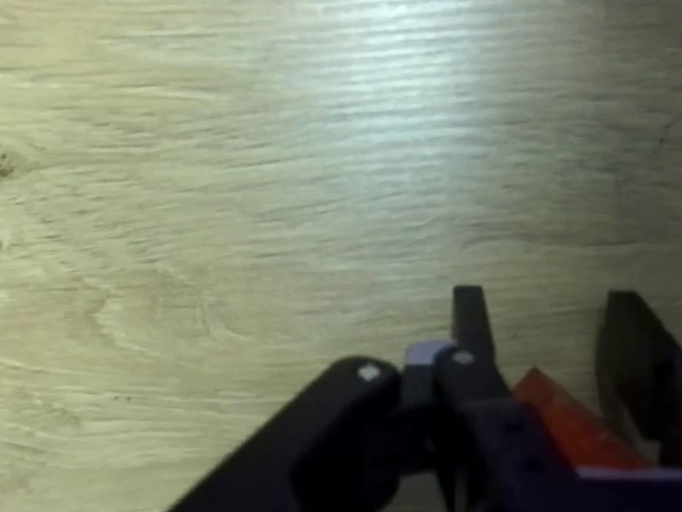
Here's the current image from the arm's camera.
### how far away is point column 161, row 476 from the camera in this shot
20.0 cm

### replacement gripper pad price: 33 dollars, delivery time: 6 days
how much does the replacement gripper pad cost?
33 dollars

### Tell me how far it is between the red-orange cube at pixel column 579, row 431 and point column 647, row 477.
5.7 cm

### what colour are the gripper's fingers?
black

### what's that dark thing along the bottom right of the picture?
a robot gripper

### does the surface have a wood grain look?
yes, it does

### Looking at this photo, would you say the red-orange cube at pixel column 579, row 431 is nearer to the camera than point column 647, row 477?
no

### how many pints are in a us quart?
2 pints

